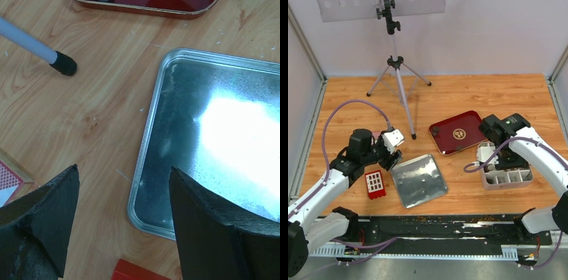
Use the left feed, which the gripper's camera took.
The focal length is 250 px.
### From the camera's point of view, is the spot at (51,20) more than 20 inches away?
(1) Yes (2) No
2

### From the camera's viewpoint, is the spot at (9,42) closer in than the spot at (223,233)?
(1) Yes (2) No
2

### What depth would a depth sensor at the camera report for the spot at (202,28)?
(1) 17 inches (2) 11 inches
2

### i need the depth for the spot at (264,171)
(1) 21 inches (2) 10 inches
2

### Report the point-to-point distance between the spot at (264,171) and the spot at (51,20).
(1) 7 inches (2) 11 inches
2

### Not the pixel distance, the real one: how far is the spot at (202,28) from the spot at (56,21)?
(1) 7 inches (2) 4 inches
1

### distance from camera to the spot at (56,21)?
(1) 11 inches (2) 6 inches (3) 48 inches (4) 23 inches
1

### what depth is the spot at (251,60) at
(1) 6 inches (2) 3 inches (3) 10 inches
3

